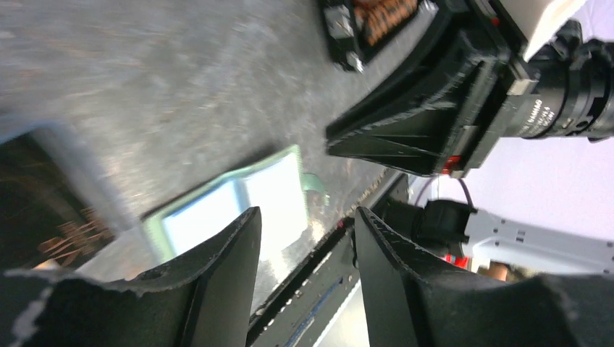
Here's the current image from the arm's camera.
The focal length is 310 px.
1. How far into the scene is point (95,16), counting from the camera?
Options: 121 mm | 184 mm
184 mm
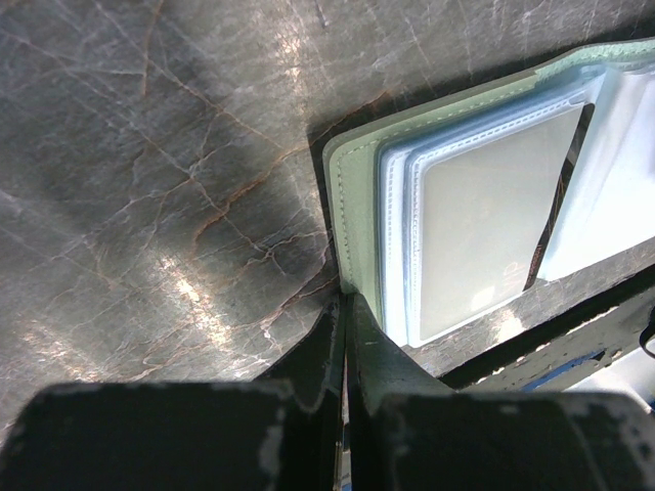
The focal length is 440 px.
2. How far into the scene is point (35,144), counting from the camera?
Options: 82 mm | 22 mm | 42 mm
82 mm
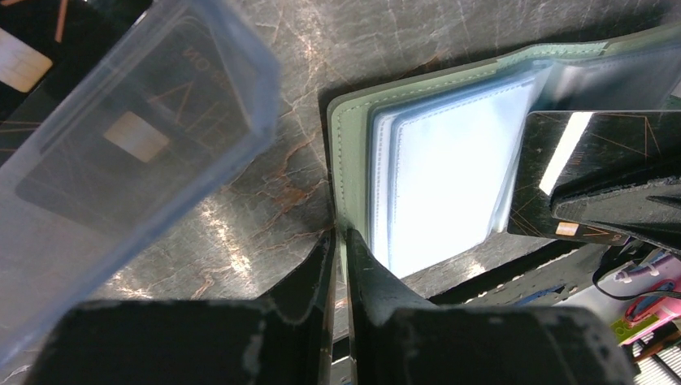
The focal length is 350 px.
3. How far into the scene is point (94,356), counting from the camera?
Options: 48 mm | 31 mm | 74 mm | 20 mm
31 mm
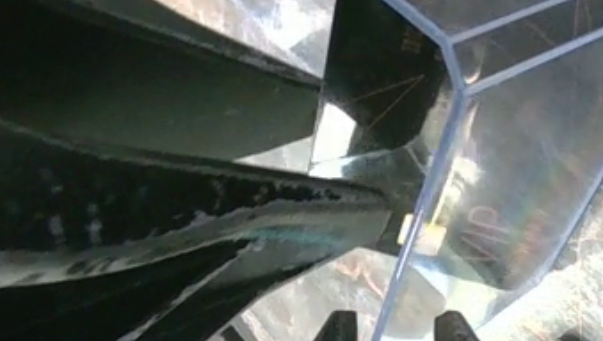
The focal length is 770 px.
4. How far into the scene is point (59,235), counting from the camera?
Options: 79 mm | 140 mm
79 mm
